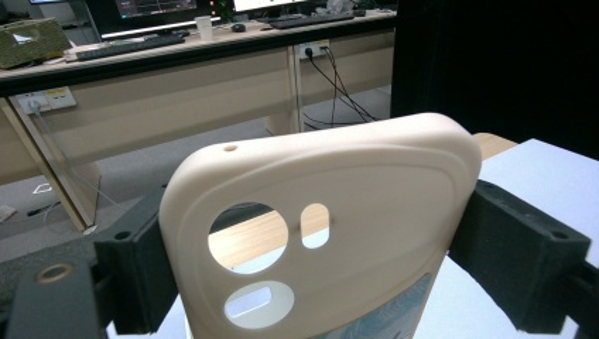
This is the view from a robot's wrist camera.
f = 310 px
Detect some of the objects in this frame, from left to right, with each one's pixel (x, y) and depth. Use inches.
green box: [24, 41], 47.7 in
white power socket: [44, 100], 46.1 in
black computer keyboard: [173, 38], 56.1 in
white paper cup: [202, 23], 55.3 in
black computer mouse: [238, 27], 60.2 in
black computer keyboard: [286, 24], 59.1 in
white power socket: [317, 47], 62.4 in
white paper sheet: [564, 184], 18.3 in

